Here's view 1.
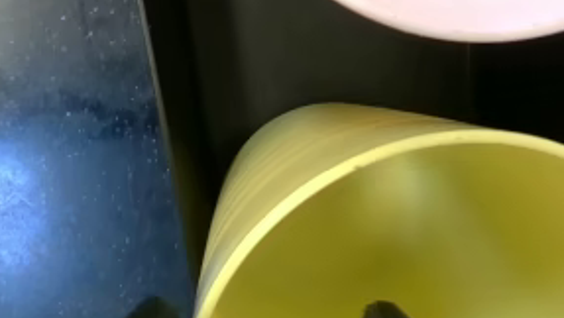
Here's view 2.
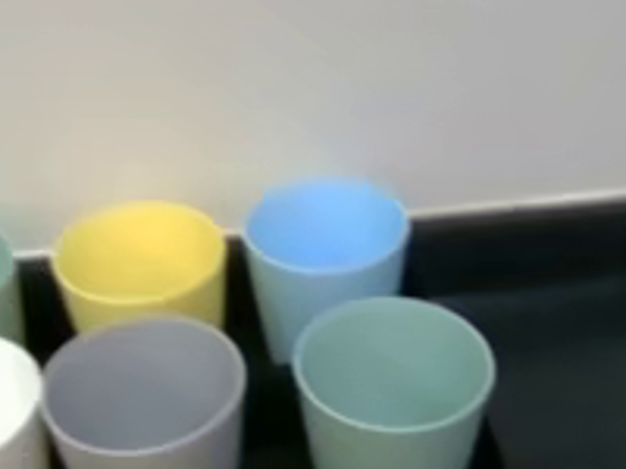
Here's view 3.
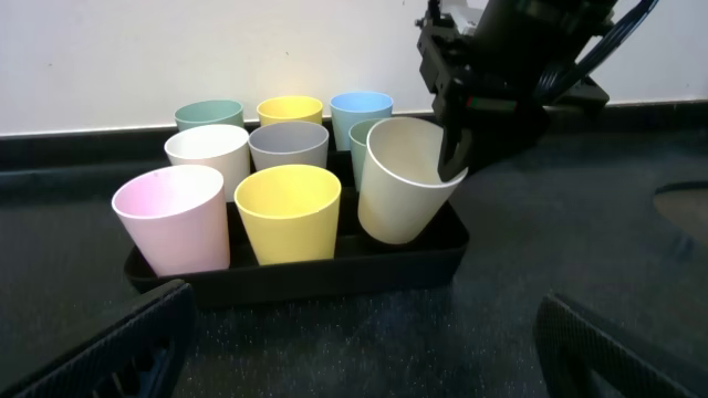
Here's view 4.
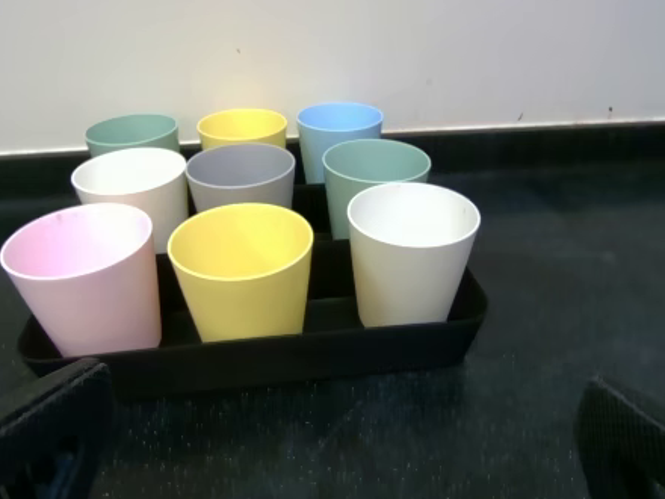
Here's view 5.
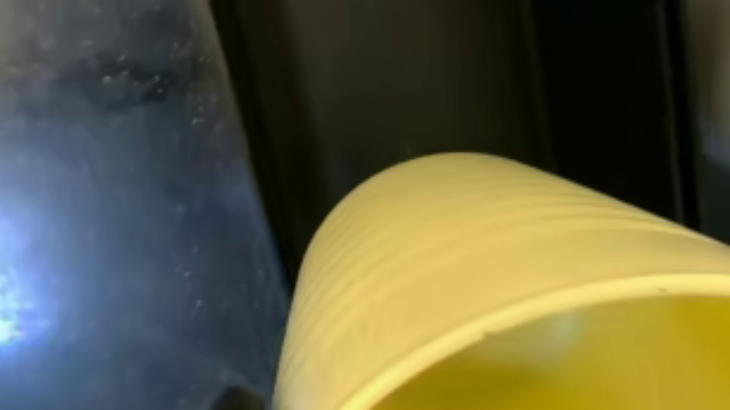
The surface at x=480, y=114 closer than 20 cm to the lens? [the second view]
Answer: No.
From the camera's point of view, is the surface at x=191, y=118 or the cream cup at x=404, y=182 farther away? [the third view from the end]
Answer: The surface at x=191, y=118.
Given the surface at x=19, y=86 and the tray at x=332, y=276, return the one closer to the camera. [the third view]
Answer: The tray at x=332, y=276.
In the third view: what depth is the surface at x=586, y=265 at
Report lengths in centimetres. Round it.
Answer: 31 cm.
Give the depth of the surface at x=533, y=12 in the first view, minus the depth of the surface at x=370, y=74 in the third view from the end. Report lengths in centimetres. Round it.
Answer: -37 cm.
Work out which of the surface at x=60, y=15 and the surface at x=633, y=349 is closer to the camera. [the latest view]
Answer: The surface at x=633, y=349.
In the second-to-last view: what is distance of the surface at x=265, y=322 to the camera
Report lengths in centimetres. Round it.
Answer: 25 cm.
